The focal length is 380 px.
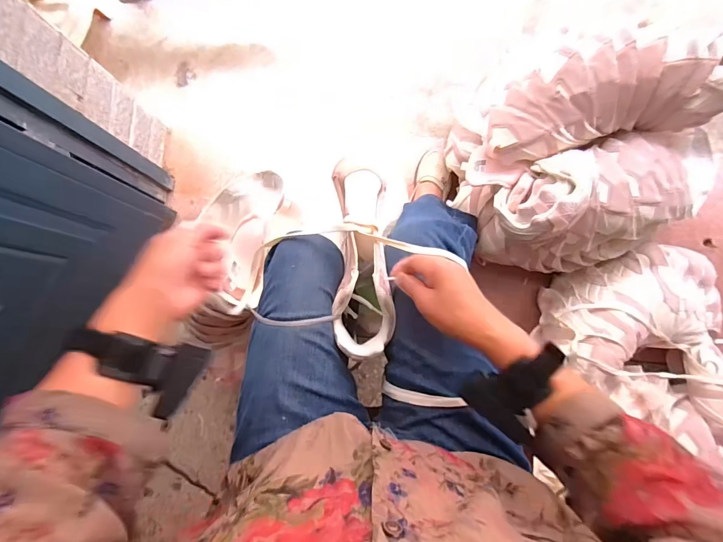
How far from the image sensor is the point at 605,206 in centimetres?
64.7

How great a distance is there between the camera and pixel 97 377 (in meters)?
0.29

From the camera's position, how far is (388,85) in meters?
1.18

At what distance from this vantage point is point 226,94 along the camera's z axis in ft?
3.50

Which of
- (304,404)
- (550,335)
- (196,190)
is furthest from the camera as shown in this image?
(196,190)

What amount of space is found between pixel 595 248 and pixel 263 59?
99.6 cm

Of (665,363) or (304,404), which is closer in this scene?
(304,404)

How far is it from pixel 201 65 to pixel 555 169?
992 millimetres

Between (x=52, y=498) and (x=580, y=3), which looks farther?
(x=580, y=3)

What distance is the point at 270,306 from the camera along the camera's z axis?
0.46 m

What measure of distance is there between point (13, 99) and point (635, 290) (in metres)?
1.11

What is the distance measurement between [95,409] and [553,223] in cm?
63.1

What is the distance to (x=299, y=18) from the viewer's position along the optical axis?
1.10 m

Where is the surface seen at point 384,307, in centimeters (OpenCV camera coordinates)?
(2.7, 4.3, 45.2)

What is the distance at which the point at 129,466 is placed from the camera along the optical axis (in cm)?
30.3

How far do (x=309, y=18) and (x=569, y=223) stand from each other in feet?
3.14

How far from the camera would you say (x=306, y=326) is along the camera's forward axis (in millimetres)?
451

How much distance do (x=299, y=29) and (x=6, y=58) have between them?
0.75 metres

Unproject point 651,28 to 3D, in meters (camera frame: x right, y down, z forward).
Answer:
(0.449, -0.376, 0.590)

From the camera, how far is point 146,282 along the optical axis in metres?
0.33

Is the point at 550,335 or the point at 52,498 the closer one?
the point at 52,498

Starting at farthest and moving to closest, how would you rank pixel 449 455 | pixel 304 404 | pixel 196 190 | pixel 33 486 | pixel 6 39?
1. pixel 196 190
2. pixel 6 39
3. pixel 304 404
4. pixel 449 455
5. pixel 33 486

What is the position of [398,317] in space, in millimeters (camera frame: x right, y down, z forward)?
(46, 58, 472)
